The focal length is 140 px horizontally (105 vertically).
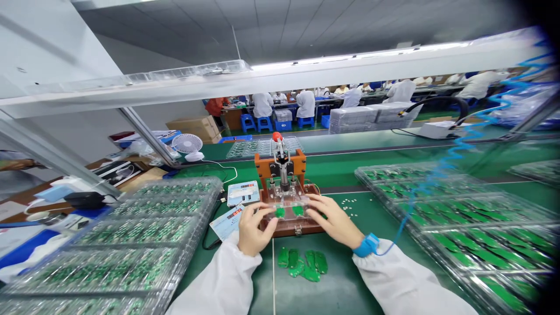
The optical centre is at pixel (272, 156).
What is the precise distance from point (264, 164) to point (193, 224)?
0.320 metres

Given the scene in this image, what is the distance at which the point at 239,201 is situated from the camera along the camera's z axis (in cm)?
49.1

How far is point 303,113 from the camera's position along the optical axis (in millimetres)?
3427

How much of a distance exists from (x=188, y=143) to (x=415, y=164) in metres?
1.165

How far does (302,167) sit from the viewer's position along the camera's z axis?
0.346 m

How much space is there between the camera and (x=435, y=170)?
0.559 metres

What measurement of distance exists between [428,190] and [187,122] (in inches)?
95.63

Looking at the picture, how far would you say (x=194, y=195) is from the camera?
50.5cm

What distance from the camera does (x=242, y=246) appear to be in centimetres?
29.6

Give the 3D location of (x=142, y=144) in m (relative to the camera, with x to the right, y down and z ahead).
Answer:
(-0.773, -0.099, 0.819)

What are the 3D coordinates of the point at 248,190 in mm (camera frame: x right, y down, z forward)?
(-90, 170, 532)

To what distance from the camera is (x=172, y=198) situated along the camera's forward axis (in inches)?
19.89

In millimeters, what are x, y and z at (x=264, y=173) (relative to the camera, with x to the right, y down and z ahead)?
(-19, 54, 347)

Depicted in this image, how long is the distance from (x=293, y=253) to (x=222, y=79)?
0.561 metres

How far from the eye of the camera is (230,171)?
2.420ft

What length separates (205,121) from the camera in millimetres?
2028
